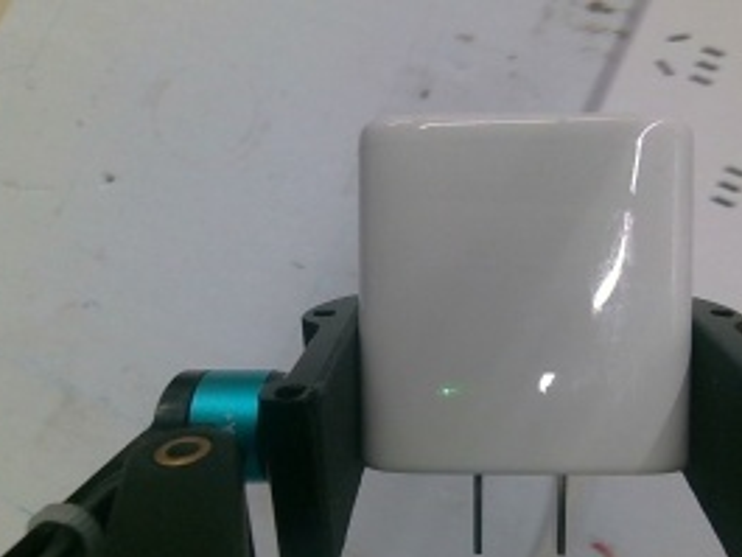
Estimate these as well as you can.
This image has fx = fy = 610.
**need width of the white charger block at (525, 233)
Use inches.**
I'd say 1.9 in.

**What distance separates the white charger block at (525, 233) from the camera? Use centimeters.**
The depth is 8.9 cm.

